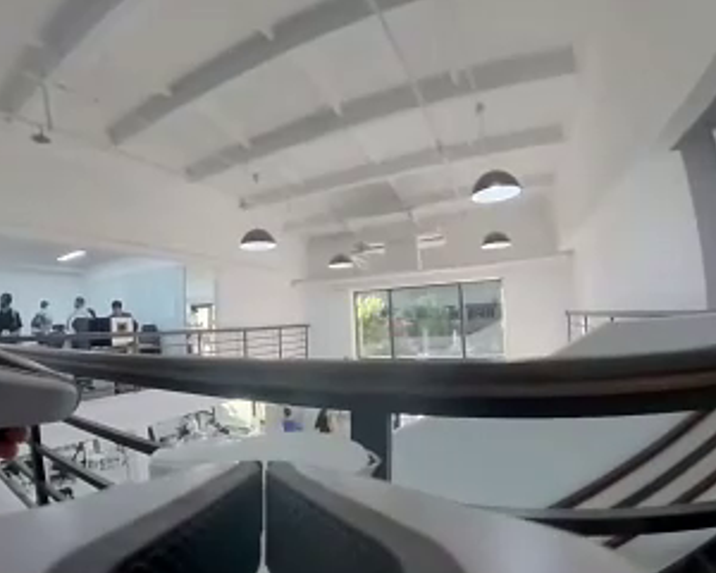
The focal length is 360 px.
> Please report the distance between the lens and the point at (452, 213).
Roughly 624.2 centimeters.
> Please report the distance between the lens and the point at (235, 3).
Roughly 250.3 centimeters.
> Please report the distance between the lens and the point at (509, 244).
Roughly 582.5 centimeters.
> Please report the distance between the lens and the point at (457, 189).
Roughly 589.1 centimeters.
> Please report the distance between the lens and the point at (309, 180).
Roughly 567.4 centimeters.
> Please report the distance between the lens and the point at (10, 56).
Roughly 197.5 centimeters.
